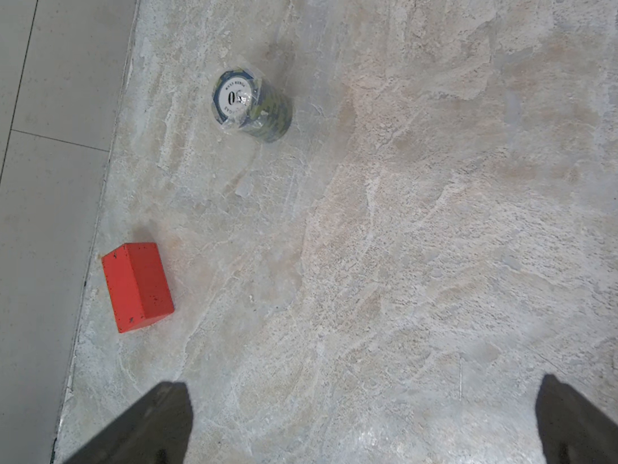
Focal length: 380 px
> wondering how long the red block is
2.4 inches
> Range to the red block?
11.1 inches
